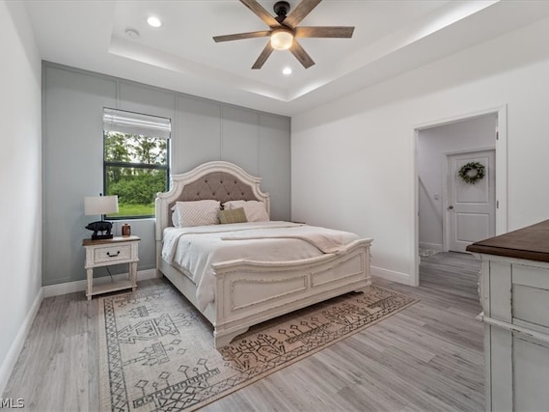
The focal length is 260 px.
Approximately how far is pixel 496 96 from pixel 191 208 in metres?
3.84

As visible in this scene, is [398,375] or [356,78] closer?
[398,375]

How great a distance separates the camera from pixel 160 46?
313 centimetres

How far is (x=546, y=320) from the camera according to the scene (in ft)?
2.89

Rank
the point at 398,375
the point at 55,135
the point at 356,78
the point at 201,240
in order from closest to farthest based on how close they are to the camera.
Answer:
the point at 398,375 < the point at 201,240 < the point at 55,135 < the point at 356,78

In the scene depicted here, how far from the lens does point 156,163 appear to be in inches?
152

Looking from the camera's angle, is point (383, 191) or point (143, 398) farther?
point (383, 191)

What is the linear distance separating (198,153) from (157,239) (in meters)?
1.49

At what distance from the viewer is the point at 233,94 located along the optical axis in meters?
4.09

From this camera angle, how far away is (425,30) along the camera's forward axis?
2731mm

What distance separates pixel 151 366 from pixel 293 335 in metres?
1.11

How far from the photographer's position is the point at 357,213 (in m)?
4.16

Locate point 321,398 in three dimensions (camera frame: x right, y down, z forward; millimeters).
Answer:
(274, 1132, 1539)

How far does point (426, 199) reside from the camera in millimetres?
6005

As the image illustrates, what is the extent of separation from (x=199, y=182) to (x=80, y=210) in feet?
5.25

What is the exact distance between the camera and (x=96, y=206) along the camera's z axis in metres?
2.92

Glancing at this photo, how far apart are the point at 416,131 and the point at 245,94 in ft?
8.35

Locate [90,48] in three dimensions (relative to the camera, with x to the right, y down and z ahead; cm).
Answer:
(-202, -172, 275)

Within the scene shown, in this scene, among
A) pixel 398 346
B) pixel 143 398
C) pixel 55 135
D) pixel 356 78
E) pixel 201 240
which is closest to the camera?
pixel 143 398

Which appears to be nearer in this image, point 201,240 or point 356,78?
point 201,240

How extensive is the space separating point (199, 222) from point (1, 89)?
7.94 feet

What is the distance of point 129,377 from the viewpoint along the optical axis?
1.66 meters

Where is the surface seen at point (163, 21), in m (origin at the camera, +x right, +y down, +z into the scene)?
(-1.18, -1.95, 2.68)
